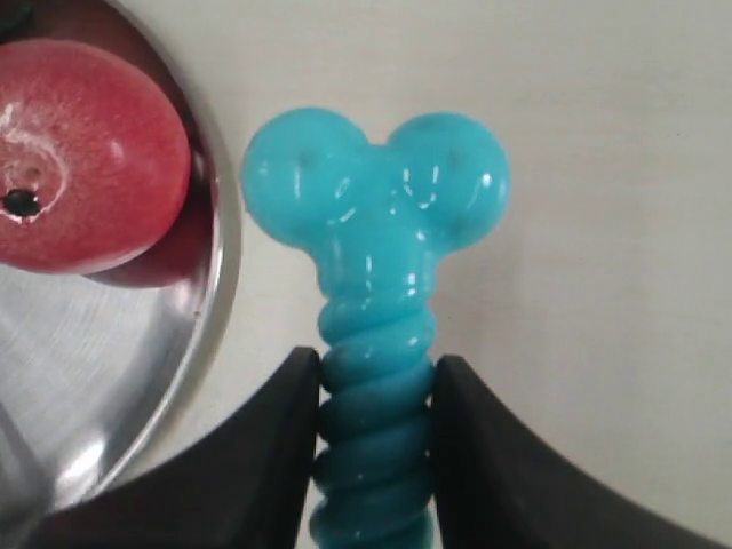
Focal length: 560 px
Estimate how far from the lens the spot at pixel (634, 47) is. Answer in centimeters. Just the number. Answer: 25.2
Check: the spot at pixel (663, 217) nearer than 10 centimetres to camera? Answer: No
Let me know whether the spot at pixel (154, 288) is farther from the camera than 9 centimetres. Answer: Yes
